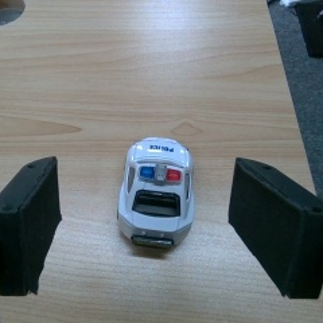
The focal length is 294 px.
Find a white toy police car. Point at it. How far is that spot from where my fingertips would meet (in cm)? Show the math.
Where the fingertips would meet: pixel (142, 178), depth ≈ 11.2 cm
White toy police car: pixel (155, 198), depth ≈ 14.9 cm
Forward = object depth - fingertip depth = 14.9 - 11.2 = 3.7 cm
Right of the fingertips ≈ 1.0 cm
Down from the fingertips ≈ 1.3 cm
Straight-line distance = √(forward² + right² + down²) = √(3.7² + 1.0² + 1.3²) = 4.0 cm
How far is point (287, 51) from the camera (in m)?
1.114
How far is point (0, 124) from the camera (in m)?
0.212
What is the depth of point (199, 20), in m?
0.259
